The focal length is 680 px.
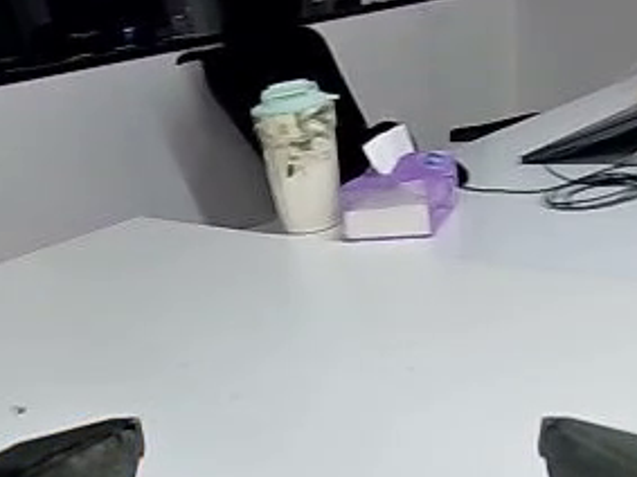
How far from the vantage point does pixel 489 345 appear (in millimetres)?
457

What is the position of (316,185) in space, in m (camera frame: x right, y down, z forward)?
(-0.002, -0.056, 0.794)

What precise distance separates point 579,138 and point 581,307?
44.9 centimetres

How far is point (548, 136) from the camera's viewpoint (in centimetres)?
105.7

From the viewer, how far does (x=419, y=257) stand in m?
0.66

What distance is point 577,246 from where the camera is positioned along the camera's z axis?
607mm

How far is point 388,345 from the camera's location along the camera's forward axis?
1.599 ft

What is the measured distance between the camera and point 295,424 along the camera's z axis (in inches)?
16.00

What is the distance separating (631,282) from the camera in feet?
1.67

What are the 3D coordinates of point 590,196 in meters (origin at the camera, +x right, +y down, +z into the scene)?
(0.290, -0.043, 0.740)

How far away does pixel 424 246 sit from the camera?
2.260ft

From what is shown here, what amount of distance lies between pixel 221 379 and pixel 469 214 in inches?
15.05

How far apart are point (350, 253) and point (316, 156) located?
0.13 m

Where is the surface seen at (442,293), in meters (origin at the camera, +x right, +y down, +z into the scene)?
(0.102, 0.045, 0.562)

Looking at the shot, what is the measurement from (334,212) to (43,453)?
2.421ft

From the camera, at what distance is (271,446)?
38.6cm
